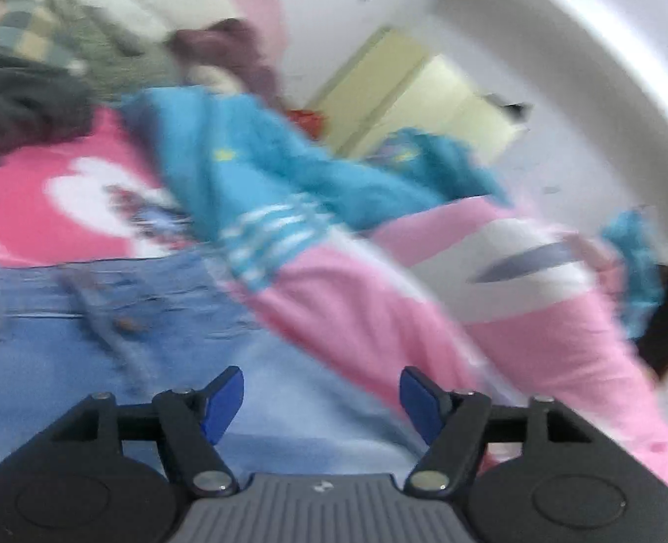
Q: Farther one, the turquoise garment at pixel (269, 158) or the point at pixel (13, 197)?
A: turquoise garment
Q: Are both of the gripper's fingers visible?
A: Yes, both are visible.
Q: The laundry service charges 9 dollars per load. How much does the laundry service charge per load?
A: The laundry service charges 9 dollars per load.
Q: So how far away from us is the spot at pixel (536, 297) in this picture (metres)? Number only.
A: 0.388
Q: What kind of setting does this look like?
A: It looks like the inside of a room with clothes and fabrics heaped in a pile.
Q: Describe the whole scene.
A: A black gripper with blue finger pads reaches in from the bottom of a tilted, slightly blurry view. In front of it is a pile of clothes and fabrics, including blue denim, turquoise cloth, and pink and white striped material. Pale walls and a cream-coloured boxy object are behind the pile.
